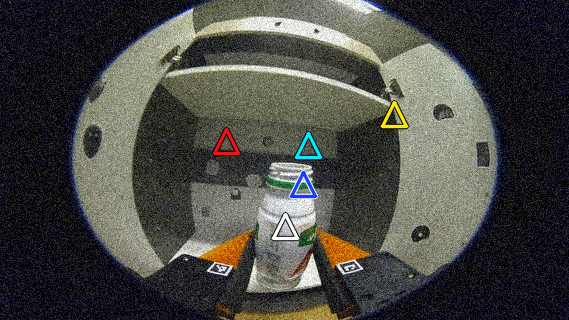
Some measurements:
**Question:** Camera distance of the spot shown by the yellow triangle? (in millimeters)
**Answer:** About 231 mm.

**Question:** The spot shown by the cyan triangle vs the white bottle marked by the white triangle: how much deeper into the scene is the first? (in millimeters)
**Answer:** About 375 mm.

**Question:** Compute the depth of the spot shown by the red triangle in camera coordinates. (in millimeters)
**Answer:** About 417 mm.

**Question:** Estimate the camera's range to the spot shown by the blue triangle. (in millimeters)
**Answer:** About 96 mm.

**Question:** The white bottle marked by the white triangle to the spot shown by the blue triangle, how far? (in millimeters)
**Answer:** About 38 mm.

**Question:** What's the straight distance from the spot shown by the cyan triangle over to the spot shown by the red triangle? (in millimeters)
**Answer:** About 270 mm.

